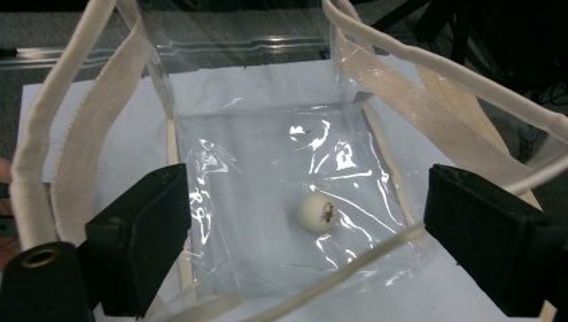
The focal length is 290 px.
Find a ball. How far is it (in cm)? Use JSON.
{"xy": [318, 213], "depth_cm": 30.9}
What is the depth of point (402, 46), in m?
0.167
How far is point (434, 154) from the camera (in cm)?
35.9
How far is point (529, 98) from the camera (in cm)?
128.1
